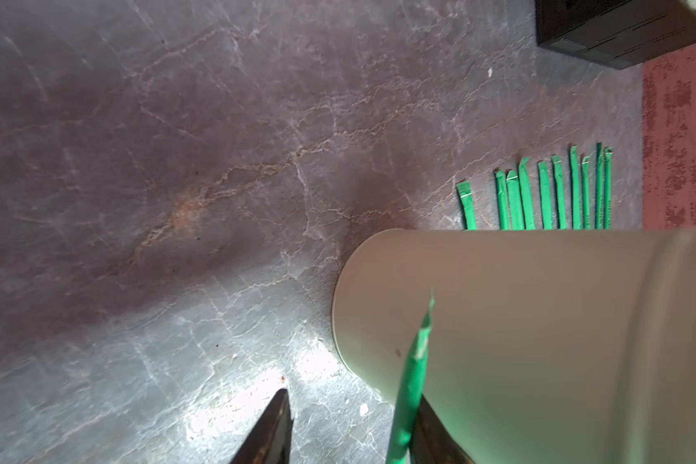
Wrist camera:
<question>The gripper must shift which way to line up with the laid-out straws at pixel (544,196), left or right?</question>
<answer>right</answer>
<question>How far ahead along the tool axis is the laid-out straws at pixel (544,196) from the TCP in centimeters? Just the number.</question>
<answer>23.7</answer>
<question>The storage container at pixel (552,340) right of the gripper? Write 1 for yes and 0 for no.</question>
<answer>1</answer>
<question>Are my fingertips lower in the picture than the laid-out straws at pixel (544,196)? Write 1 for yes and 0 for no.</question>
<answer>1</answer>
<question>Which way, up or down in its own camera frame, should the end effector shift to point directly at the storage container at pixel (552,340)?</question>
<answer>up</answer>
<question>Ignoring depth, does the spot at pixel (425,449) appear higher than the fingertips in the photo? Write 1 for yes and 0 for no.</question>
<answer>0</answer>
